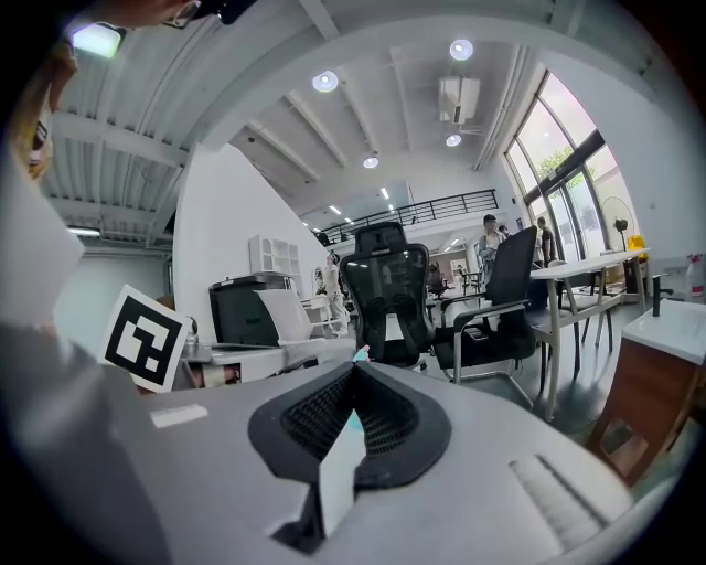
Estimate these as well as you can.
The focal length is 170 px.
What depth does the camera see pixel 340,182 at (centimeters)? 586.4 cm or so.
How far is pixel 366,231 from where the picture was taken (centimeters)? I'd say 90.8 cm.
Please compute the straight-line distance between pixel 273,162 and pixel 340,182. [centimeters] 262.4 cm
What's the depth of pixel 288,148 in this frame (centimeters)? Approximately 464.3 cm.
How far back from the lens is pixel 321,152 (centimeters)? The camera is 510.4 cm from pixel 321,152.
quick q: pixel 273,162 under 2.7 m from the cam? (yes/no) no
